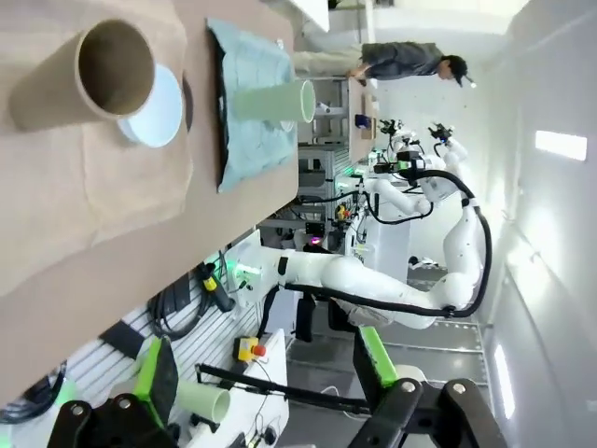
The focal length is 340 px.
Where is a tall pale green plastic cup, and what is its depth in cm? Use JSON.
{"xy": [289, 102], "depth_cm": 63.7}
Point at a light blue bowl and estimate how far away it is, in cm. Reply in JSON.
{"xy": [154, 125], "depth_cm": 41.1}
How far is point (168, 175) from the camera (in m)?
0.506
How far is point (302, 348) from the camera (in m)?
3.863
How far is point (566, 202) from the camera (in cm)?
207.9
